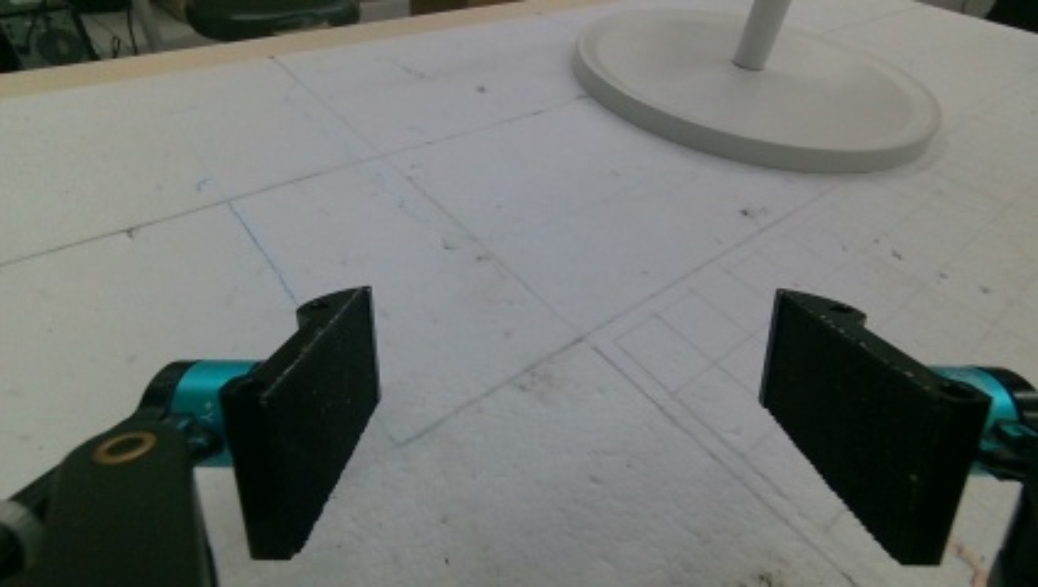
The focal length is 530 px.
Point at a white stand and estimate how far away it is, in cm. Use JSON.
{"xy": [801, 106], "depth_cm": 28.2}
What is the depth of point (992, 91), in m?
0.365
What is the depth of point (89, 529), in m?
0.048
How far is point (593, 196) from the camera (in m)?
0.219
